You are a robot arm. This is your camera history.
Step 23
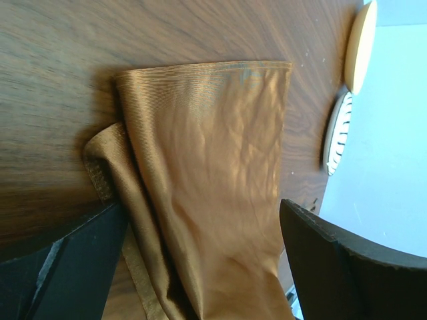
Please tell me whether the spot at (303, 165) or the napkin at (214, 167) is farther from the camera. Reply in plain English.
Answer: The spot at (303, 165), by depth.
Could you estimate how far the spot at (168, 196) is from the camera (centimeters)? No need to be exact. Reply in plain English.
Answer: Its depth is about 17cm.
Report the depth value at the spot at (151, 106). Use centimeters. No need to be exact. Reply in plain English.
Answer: Depth: 14cm.
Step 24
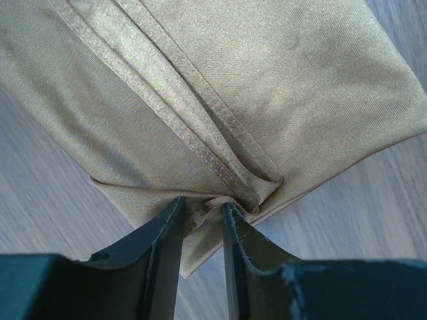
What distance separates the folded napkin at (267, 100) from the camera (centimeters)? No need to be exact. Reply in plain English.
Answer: The camera is 13cm from the folded napkin at (267, 100).
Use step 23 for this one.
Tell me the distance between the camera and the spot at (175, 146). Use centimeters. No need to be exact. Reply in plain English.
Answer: Roughly 17cm.
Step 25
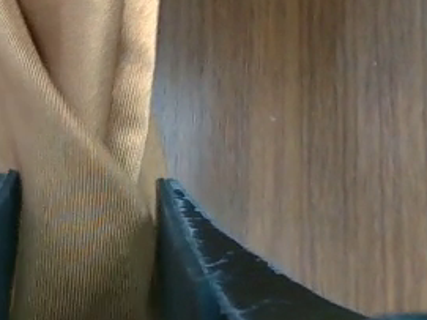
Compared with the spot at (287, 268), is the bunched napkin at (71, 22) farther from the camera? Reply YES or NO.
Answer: NO
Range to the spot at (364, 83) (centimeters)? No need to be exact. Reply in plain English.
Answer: Looks like 23cm.
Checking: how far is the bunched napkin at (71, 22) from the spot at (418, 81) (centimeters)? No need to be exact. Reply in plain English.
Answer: 16cm
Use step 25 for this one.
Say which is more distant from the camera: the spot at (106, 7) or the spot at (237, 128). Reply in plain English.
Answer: The spot at (237, 128), by depth.
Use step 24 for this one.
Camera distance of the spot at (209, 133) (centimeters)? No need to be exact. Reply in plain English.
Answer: About 13cm from the camera.
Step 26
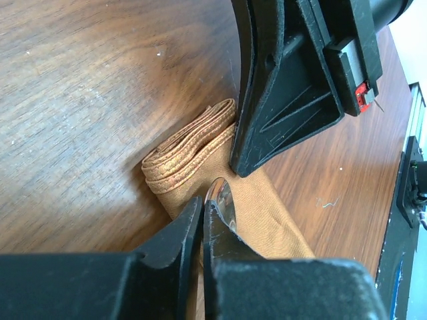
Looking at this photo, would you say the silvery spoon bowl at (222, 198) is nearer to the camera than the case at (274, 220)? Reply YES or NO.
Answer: YES
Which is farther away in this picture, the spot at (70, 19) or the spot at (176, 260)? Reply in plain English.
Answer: the spot at (70, 19)
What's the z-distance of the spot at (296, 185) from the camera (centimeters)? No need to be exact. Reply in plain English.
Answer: Around 25cm.
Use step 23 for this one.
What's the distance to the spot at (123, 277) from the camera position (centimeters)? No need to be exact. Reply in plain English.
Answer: I'd estimate 17cm.
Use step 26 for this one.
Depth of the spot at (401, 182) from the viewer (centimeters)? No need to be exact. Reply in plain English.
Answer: 47cm.
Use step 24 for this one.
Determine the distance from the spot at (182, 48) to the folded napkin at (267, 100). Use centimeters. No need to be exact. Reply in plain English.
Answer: Around 5cm, point to point.
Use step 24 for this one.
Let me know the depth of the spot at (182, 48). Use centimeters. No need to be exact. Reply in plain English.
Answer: It's about 13cm away.
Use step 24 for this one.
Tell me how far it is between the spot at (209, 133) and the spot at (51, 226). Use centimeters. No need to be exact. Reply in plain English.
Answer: About 13cm apart.
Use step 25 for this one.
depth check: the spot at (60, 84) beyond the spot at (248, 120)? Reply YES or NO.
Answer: NO
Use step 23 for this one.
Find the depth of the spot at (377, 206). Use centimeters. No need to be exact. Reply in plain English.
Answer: Roughly 71cm from the viewpoint.
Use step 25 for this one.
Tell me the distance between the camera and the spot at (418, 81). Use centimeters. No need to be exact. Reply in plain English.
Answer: Roughly 24cm from the viewpoint.
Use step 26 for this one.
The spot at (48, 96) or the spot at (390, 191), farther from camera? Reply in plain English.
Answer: The spot at (390, 191) is further.
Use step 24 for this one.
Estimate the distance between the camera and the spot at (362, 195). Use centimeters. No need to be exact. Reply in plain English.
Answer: Maybe 14cm.
